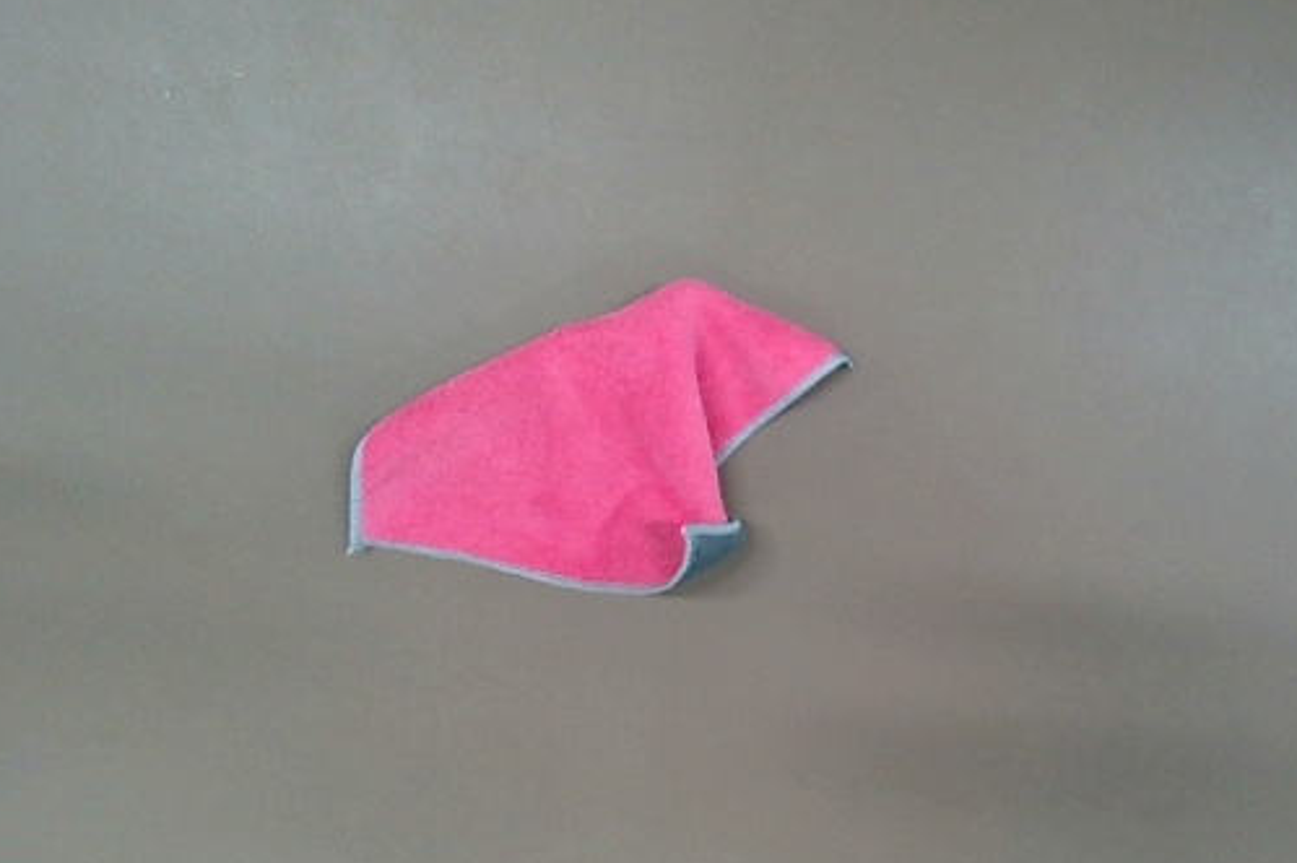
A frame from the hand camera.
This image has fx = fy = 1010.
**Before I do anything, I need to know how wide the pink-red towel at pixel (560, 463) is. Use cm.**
Around 15.2 cm

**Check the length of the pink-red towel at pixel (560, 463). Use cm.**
Around 26.6 cm

